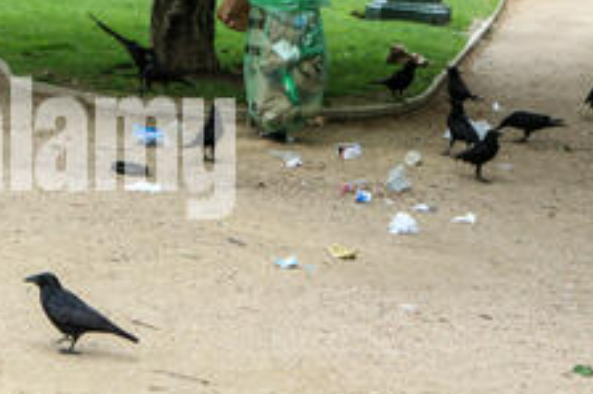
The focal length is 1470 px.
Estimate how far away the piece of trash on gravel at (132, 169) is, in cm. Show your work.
Opposite edges: (115, 167), (149, 169)
Real span: about 27.7 cm
Span in the image = sqrt((149 - 115)^2 + (169 - 167)^2) = 34 px
Depth = focal length * real span / span in the image = 1470 * 27.7 / 34 = 1197.6 cm
